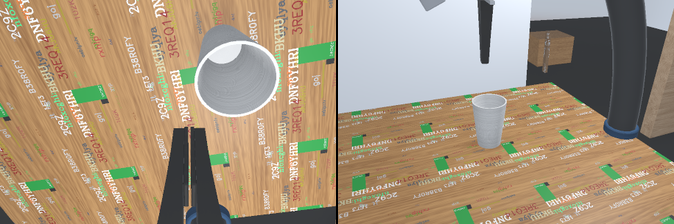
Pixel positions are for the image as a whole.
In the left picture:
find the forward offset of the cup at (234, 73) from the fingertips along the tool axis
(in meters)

Approx. 0.184 meters.

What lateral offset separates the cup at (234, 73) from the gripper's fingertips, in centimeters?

5.9 centimeters right.

